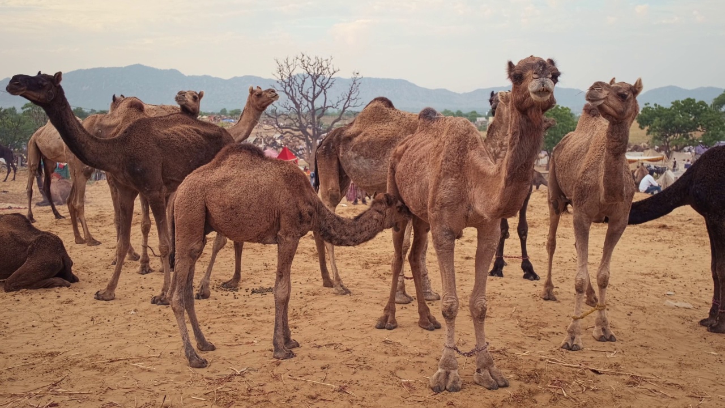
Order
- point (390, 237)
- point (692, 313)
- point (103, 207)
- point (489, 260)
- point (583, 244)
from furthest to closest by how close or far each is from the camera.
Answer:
point (103, 207) > point (390, 237) > point (692, 313) > point (583, 244) > point (489, 260)

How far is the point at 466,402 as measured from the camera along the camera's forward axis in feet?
17.3

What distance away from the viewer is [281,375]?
5773 mm

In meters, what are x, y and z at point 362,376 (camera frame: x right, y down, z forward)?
(0.00, 1.71, 5.78)

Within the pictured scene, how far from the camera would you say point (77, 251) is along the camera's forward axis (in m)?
11.9

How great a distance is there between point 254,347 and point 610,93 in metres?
4.65

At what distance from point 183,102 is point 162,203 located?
71.3 inches

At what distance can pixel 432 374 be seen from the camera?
19.3 ft

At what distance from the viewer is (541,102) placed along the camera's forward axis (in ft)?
14.4

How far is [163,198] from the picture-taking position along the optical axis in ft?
27.5

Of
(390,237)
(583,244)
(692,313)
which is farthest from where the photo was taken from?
(390,237)

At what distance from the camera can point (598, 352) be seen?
6.64 meters

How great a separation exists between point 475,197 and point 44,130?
43.4 ft

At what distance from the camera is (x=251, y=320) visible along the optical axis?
7.59m

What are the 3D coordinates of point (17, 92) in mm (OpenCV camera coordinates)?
(-4338, -1406, 7340)

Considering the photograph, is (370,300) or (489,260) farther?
(370,300)

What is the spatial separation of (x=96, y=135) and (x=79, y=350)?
598 cm

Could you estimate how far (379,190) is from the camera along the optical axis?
8922 mm

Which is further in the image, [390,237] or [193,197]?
[390,237]

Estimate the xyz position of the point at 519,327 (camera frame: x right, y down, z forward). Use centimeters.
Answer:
(200, 157, 745)

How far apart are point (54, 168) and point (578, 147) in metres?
14.2

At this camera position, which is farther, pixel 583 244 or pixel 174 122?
pixel 174 122

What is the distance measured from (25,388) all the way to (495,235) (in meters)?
4.70
